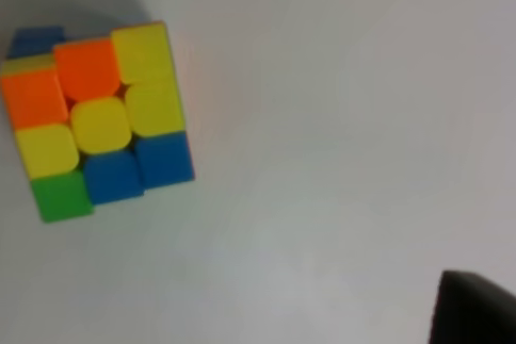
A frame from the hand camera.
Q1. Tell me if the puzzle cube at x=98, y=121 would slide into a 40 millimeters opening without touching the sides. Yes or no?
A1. No.

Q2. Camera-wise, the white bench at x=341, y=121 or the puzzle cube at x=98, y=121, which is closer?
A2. puzzle cube

